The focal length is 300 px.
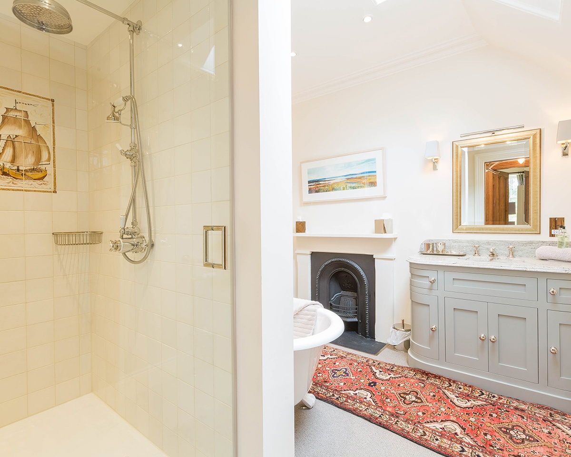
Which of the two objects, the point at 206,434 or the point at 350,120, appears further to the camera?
the point at 350,120

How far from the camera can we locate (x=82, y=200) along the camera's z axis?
1.54 meters

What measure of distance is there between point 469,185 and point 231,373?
265 centimetres

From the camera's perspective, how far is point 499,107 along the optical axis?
2.57 meters

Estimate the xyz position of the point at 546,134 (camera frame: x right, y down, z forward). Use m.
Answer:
(2.08, -0.75, 2.39)

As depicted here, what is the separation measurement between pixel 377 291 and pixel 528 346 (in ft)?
4.39

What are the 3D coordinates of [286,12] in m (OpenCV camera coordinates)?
(0.00, -0.77, 1.07)

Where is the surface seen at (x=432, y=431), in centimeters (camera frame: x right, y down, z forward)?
(86, 119, 176)

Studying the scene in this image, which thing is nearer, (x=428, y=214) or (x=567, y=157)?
(x=567, y=157)

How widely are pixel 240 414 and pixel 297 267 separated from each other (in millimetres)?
2746

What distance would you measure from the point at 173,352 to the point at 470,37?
330 cm

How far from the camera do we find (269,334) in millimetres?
1012

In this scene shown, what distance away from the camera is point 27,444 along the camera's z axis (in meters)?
1.32

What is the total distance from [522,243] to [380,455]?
2.01 meters

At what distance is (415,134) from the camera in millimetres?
2986

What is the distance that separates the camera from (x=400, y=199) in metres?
3.10

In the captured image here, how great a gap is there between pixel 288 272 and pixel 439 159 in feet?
7.94

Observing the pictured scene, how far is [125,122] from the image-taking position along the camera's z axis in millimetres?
1412

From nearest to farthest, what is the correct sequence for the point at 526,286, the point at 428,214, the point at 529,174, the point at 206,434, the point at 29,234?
the point at 206,434 < the point at 29,234 < the point at 526,286 < the point at 529,174 < the point at 428,214

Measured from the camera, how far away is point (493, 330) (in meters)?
2.16

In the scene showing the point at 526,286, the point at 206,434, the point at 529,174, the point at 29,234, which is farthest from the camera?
the point at 529,174

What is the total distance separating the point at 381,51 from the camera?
286 cm

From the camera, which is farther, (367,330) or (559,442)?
(367,330)
